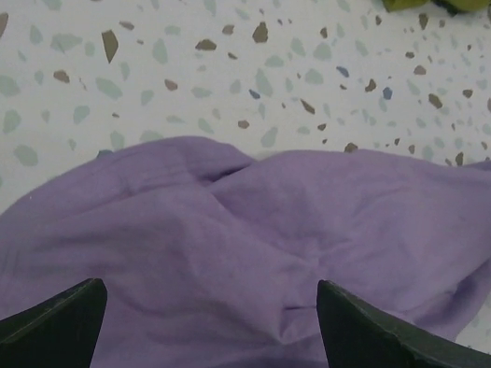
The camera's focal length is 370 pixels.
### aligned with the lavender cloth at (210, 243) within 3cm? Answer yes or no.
No

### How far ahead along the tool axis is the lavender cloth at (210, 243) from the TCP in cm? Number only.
7.1

